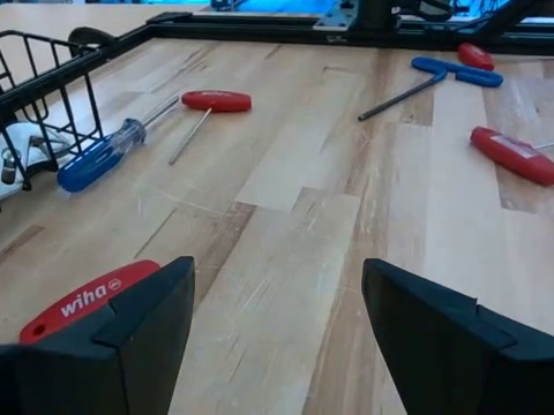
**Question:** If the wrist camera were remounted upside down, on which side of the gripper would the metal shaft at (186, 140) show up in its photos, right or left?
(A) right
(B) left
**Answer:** A

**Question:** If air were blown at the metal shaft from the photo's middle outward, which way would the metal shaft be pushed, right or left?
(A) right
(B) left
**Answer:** B

